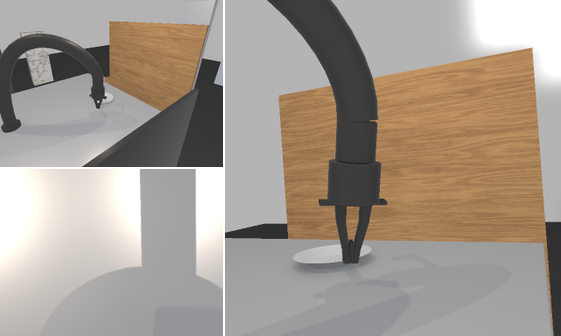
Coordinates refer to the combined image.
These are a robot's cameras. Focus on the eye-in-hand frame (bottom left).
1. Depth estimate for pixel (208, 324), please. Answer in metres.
0.195 m
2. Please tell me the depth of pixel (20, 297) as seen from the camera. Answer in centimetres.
20.2 cm
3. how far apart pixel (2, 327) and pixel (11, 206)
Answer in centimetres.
5.0 cm
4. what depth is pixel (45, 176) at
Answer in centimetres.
18.9 cm
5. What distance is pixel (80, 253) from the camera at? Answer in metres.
0.194 m
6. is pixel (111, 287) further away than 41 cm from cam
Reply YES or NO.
NO
